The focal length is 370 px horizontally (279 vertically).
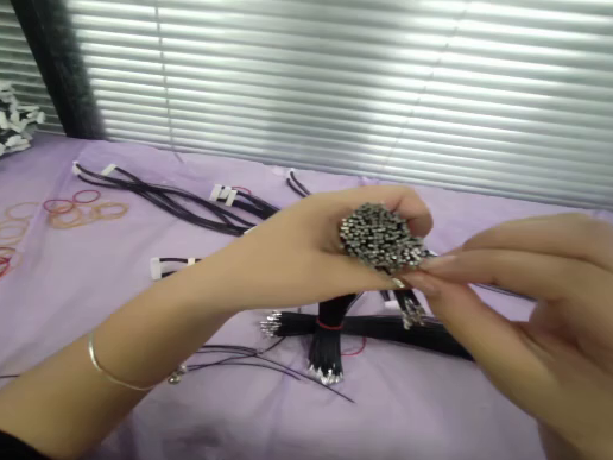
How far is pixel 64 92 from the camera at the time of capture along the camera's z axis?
0.525m

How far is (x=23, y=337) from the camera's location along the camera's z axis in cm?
31.3

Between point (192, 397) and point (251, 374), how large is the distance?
0.182 ft

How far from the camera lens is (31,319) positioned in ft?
1.080

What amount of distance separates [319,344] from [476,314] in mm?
242

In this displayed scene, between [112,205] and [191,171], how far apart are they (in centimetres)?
13.8

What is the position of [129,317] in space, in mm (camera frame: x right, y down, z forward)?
(-90, 60, 180)

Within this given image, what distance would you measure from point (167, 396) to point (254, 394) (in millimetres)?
73

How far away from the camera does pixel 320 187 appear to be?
590 millimetres

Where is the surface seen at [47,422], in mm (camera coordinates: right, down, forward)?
(-140, 139, 185)

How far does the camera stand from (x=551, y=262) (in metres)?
0.119

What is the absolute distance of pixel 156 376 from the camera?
19.4cm

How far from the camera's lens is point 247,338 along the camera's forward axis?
0.354m

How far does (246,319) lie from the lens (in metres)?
0.374

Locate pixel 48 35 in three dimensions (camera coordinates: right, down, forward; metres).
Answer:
(-0.350, -0.353, 0.460)

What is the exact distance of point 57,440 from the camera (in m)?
0.188
